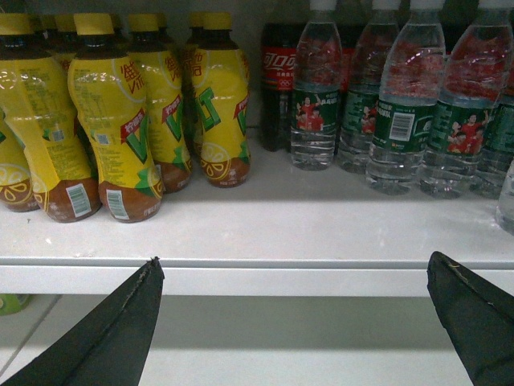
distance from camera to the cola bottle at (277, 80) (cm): 47.1
